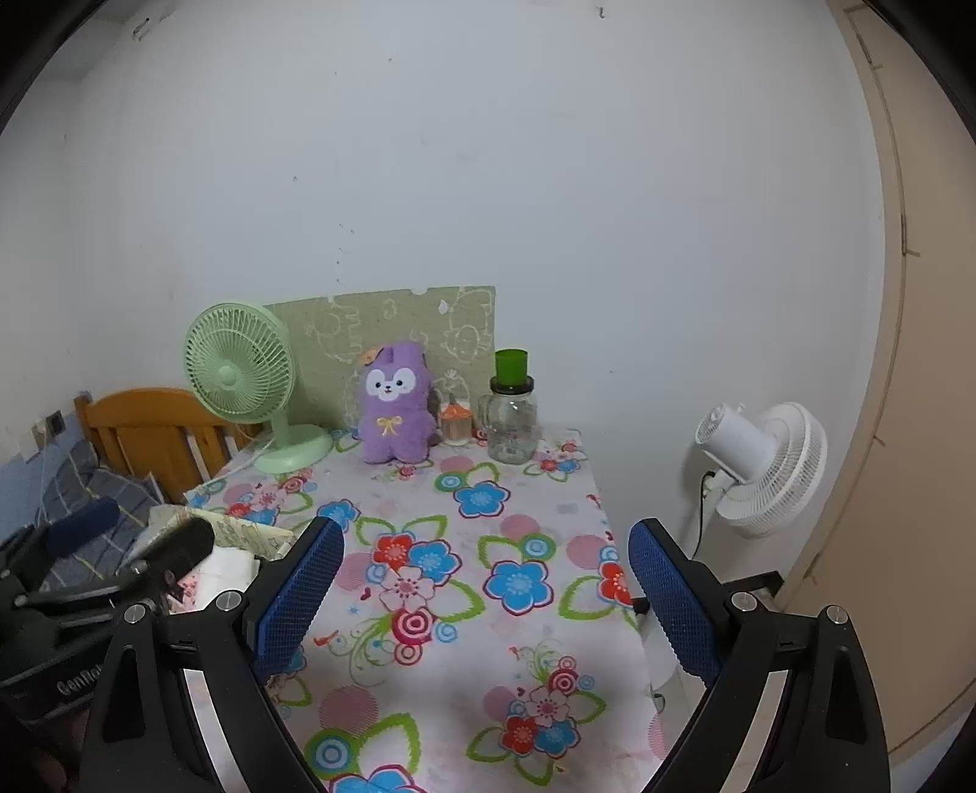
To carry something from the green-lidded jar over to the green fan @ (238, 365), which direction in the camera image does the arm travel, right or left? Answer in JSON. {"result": "left"}
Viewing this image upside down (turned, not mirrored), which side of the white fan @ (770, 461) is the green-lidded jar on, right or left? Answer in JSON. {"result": "right"}
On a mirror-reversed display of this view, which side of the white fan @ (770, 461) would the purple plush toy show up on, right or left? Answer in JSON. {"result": "right"}
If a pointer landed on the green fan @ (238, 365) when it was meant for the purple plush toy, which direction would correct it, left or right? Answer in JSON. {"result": "right"}
